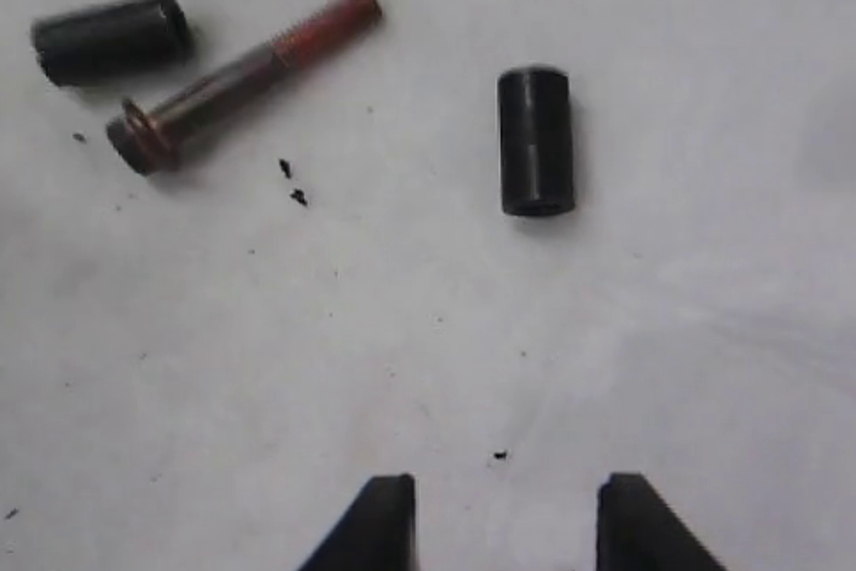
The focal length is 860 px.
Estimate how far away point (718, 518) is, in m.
0.206
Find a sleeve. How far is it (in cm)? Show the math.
Pixel: (536, 140)
Endpoints: (499, 142), (571, 140)
Apparent size = sqrt((571 - 499)^2 + (142 - 140)^2) = 72 px
Real size ≈ 1.8 cm
Distance = focal length * real size / apparent size = 860 * 1.8 / 72 = 21.5 cm
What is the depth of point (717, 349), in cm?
21.2
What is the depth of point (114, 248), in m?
0.221
